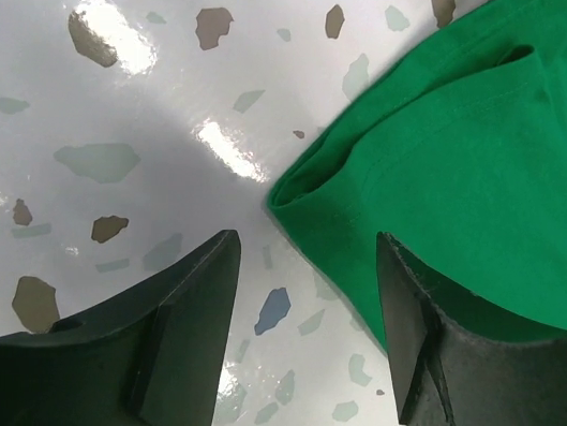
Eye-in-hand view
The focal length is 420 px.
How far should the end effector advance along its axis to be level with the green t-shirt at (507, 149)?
Close to 3in.
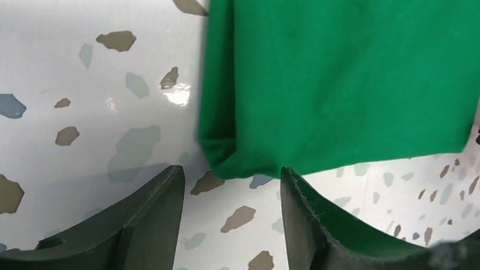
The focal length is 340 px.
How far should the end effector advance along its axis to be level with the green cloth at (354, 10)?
Close to 3in.
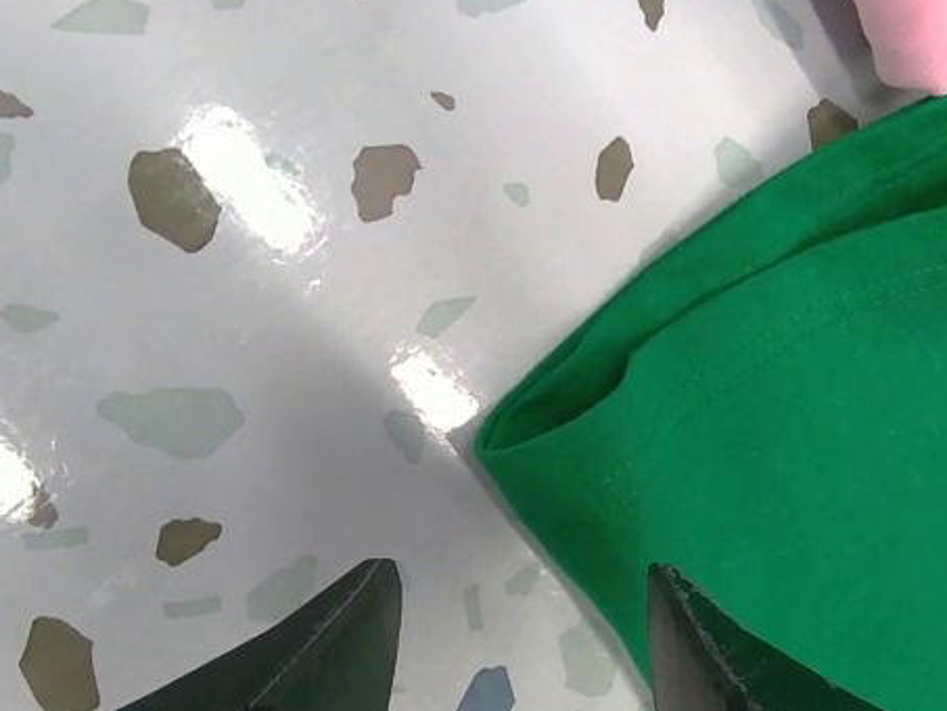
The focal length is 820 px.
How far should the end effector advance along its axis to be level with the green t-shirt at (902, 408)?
Close to 3in.
